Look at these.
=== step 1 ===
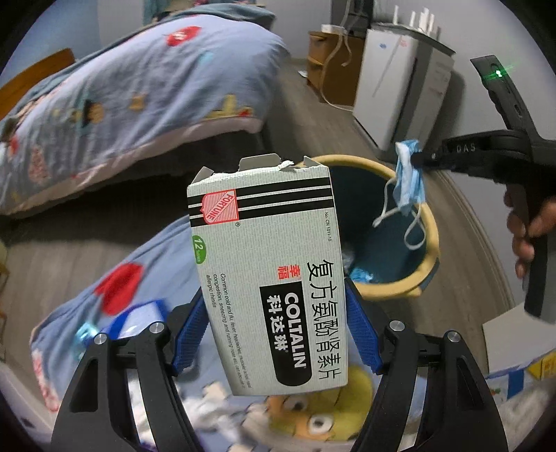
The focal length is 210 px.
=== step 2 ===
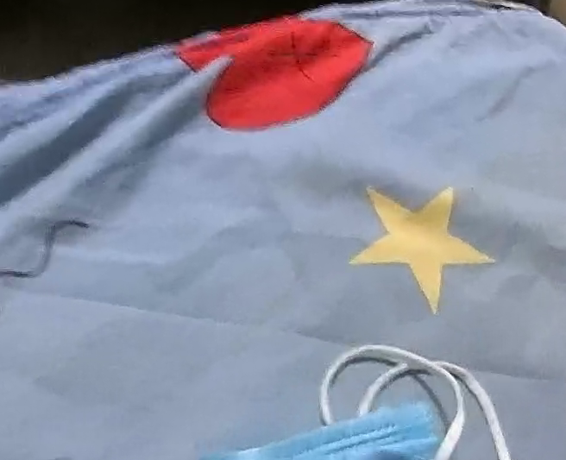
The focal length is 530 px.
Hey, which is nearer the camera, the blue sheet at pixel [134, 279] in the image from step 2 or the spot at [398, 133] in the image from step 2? blue sheet at pixel [134, 279] in the image from step 2
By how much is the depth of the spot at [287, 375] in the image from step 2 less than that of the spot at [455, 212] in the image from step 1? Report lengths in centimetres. 50.7
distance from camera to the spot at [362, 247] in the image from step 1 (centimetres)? 48.9
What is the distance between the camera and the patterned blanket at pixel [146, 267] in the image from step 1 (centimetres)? 25.0
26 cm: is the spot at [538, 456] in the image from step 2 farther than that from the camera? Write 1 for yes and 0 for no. 0
